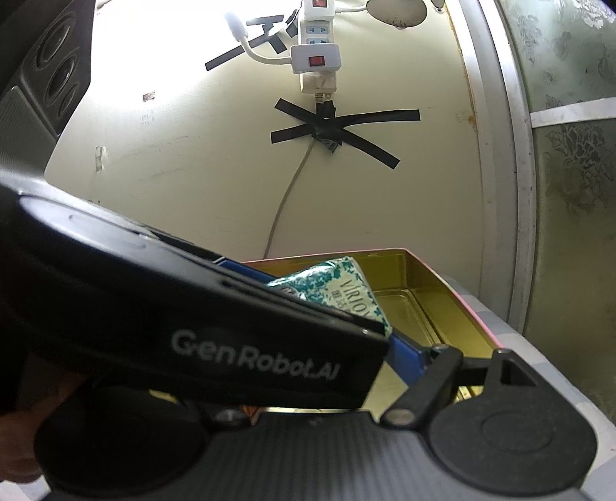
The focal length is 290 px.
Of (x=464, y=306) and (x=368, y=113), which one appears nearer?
(x=464, y=306)

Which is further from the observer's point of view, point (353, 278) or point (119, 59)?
point (119, 59)

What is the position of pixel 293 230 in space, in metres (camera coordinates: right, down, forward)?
(-0.034, -0.055, 0.452)

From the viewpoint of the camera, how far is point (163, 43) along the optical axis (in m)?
0.362

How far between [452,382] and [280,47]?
495mm

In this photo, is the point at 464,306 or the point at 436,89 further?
the point at 436,89

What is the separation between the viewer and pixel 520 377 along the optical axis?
0.071 meters

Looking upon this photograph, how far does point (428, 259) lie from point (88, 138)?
70.8 centimetres

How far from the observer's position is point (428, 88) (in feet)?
1.228

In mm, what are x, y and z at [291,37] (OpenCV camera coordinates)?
(-38, -366, 356)

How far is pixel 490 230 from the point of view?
1.355 ft

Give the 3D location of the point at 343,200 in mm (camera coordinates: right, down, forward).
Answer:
(45, -100, 434)

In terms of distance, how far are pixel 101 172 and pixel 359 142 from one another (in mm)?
496

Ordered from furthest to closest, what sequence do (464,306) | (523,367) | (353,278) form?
(464,306)
(353,278)
(523,367)

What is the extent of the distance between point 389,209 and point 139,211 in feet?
1.442

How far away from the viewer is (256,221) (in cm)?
45.1

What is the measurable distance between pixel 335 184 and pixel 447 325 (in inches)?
11.01

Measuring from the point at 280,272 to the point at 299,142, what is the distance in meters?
0.200

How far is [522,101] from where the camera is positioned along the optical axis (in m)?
0.288

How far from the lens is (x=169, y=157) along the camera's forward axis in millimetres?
427

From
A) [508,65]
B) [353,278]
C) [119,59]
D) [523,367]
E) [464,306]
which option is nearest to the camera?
[523,367]

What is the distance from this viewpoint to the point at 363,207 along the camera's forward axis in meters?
0.436

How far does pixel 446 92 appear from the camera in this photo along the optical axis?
37.3cm
